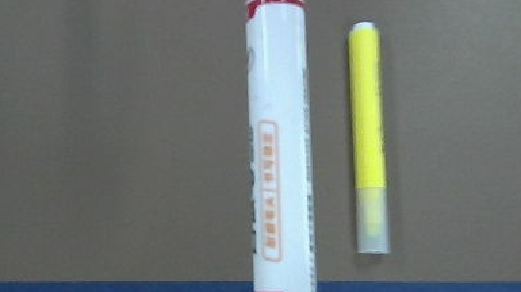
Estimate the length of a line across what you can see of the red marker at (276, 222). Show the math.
True size ≈ 1.3 cm
Endpoints: (254, 223), (313, 221)
Apparent size = √((313 − 254)² + (223 − 221)²) = 59 px
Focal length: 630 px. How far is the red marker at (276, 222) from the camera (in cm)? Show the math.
Depth = focal length × true size ÷ apparent size = 630 × 1.3 ÷ 59 = 13.9 cm
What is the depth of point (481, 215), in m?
0.35
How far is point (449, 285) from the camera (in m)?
0.34
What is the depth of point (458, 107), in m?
0.36
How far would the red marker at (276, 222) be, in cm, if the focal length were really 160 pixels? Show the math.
Depth = focal length × true size ÷ apparent size = 160 × 1.3 ÷ 59 = 3.5 cm
